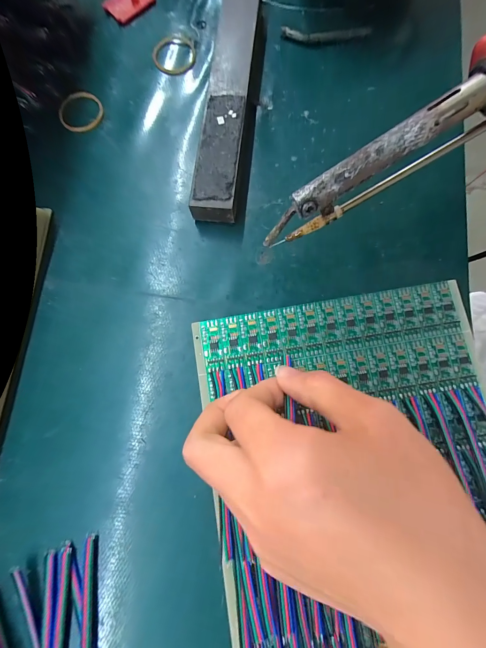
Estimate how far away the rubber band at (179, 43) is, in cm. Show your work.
Edge pixels: (152, 55), (196, 55)
Actual size ≈ 3.5 cm
Apparent size = 196 - 152 = 44 px
Focal length ≈ 290 px
Depth = focal length × actual size / apparent size = 290 × 3.5 / 44 = 23.1 cm
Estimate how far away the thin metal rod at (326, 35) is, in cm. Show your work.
Edge pixels: (281, 34), (369, 35)
Actual size ≈ 6.8 cm
Apparent size = √((369 - 281)² + (35 - 34)²) = 88 px
Depth = focal length × actual size / apparent size = 290 × 6.8 / 88 = 22.4 cm
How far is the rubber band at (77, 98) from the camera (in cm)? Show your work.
Edge pixels: (58, 112), (104, 112)
Actual size ≈ 3.4 cm
Apparent size = 104 - 58 = 46 px
Depth = focal length × actual size / apparent size = 290 × 3.4 / 46 = 21.4 cm
